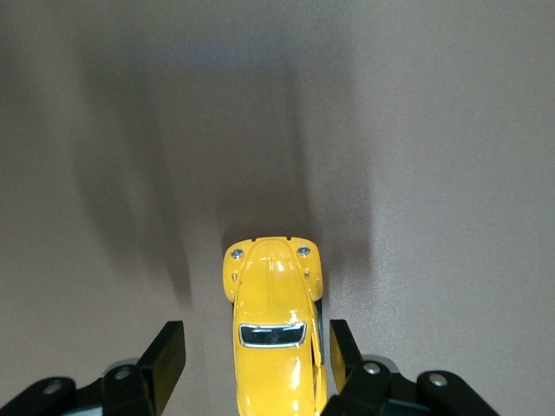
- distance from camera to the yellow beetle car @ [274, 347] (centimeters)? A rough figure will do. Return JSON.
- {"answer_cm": 14}
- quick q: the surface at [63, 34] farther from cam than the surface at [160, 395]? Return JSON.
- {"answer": true}
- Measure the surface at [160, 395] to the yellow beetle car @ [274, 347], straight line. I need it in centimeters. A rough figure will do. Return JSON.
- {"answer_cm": 5}
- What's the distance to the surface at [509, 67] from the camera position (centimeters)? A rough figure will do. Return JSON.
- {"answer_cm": 15}
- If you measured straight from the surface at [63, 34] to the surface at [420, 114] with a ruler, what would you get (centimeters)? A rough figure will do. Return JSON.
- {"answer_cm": 17}
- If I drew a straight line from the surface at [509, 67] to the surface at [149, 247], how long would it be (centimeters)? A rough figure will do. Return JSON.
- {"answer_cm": 19}
